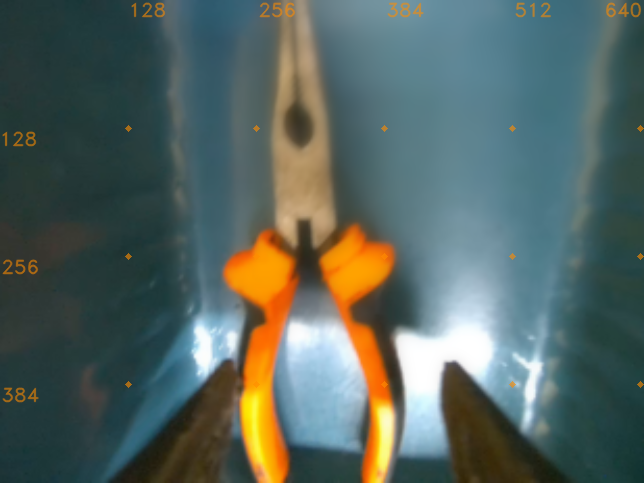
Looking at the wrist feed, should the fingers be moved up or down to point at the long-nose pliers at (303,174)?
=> Up
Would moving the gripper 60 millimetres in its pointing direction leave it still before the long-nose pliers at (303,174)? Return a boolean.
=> False
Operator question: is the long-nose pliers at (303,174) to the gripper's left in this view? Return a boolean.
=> True
